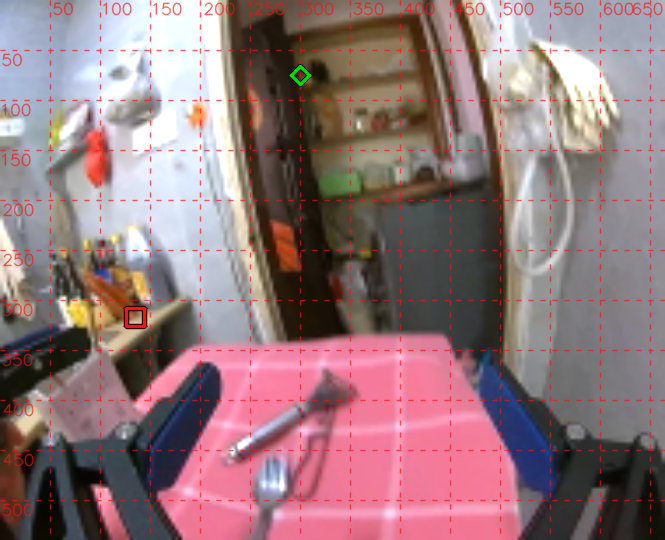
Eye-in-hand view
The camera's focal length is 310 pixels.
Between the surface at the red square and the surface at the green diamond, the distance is 180.2 cm.
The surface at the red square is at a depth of 74.9 cm.
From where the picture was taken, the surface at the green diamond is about 177.3 cm away.
